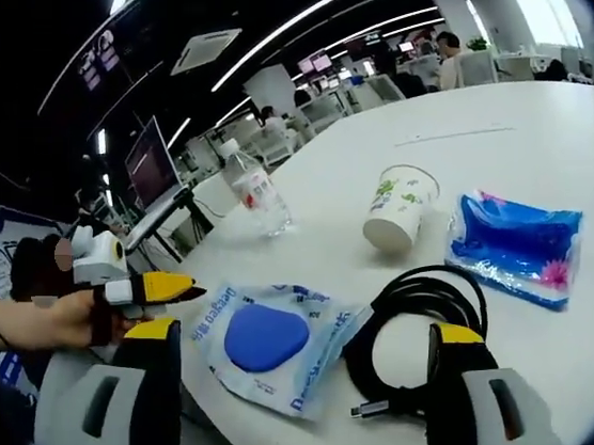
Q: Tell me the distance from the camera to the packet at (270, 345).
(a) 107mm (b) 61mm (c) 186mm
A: (c)
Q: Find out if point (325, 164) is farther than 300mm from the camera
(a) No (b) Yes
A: (b)
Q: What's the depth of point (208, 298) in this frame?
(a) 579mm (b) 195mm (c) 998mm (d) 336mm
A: (d)
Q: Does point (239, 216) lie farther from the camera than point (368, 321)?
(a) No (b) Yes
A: (b)
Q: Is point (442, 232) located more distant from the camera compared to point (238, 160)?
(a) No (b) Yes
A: (a)
